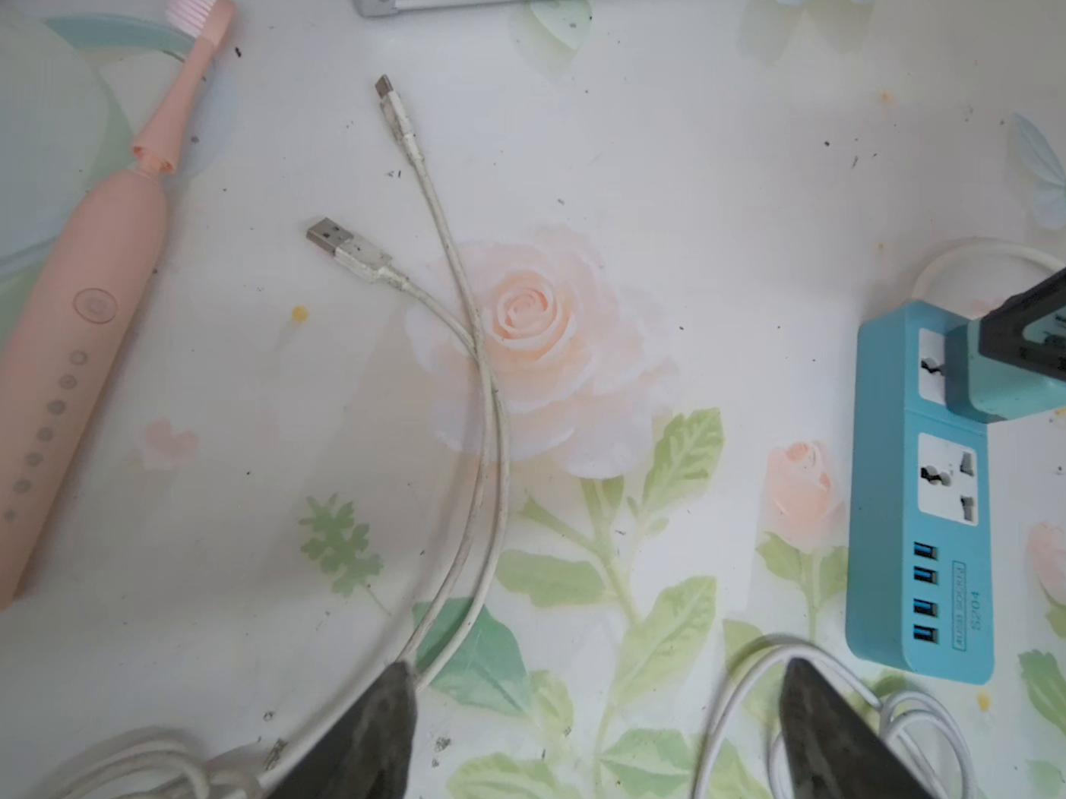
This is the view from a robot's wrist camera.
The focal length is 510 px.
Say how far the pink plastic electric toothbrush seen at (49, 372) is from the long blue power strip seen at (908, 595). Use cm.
31.7 cm.
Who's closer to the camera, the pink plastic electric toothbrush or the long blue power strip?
The pink plastic electric toothbrush.
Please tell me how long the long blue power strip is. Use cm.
15.9 cm.
